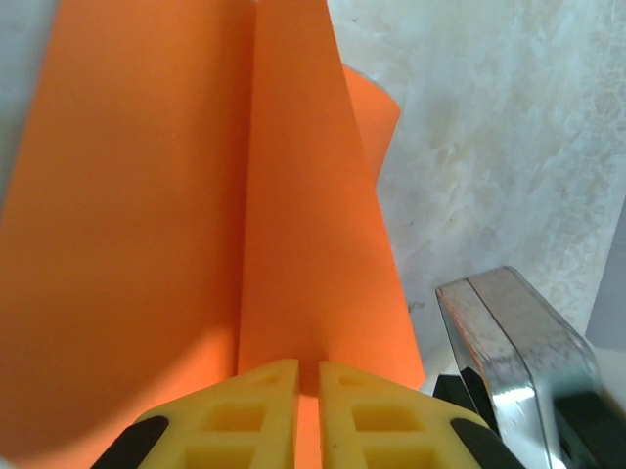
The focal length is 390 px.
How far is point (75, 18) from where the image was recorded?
68 millimetres

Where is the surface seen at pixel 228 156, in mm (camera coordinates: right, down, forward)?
(-19, -20, 95)

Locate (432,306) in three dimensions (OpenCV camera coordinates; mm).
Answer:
(63, 34, 191)

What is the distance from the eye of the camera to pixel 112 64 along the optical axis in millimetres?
74

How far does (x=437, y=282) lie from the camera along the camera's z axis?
0.615ft

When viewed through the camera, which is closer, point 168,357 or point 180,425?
point 180,425

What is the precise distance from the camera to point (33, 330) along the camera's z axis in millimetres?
76

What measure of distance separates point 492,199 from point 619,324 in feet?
1.730

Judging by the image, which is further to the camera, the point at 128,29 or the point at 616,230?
the point at 616,230

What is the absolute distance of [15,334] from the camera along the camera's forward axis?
0.074 metres

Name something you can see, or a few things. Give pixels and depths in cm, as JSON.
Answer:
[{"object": "orange sheet", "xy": [148, 216], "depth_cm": 8.6}, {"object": "desk", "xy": [509, 147], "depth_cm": 20.2}]

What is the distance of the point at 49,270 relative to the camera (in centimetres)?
7.6

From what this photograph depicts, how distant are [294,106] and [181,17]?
3.0 centimetres

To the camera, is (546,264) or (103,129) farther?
(546,264)

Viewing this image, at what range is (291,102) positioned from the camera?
8.4 cm

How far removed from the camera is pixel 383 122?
130 millimetres

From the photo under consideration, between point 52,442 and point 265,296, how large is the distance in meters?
0.056

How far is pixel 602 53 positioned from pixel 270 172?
0.300 metres
